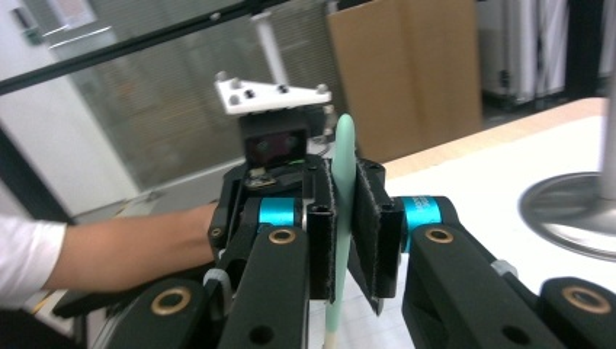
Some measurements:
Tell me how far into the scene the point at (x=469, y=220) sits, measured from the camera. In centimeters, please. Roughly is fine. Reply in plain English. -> The range from the camera to the point at (x=469, y=220) is 37 cm.
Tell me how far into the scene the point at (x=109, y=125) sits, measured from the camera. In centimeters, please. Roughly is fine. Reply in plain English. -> The range from the camera to the point at (x=109, y=125) is 227 cm.
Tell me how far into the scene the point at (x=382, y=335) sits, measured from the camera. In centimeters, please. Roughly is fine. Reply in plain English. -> The range from the camera to the point at (x=382, y=335) is 28 cm.
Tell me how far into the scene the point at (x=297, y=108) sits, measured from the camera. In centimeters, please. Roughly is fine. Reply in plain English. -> The range from the camera to the point at (x=297, y=108) is 20 cm.
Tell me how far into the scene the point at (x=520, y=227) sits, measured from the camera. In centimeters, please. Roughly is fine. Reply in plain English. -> The range from the camera to the point at (x=520, y=227) is 34 cm.
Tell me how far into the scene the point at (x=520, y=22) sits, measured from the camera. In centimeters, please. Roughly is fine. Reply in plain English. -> The range from the camera to the point at (x=520, y=22) is 167 cm.
